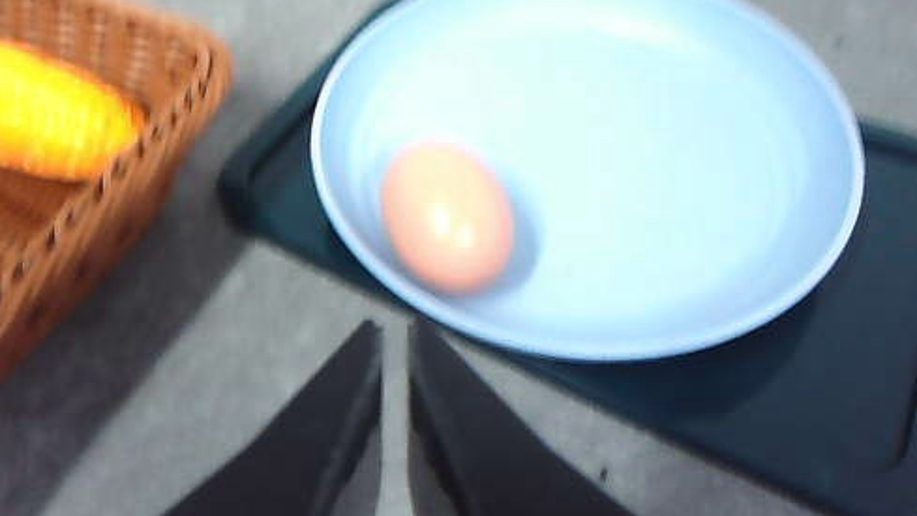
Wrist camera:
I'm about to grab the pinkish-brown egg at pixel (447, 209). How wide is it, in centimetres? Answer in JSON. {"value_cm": 4.2}
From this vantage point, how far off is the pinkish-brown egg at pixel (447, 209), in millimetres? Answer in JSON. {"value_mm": 282}
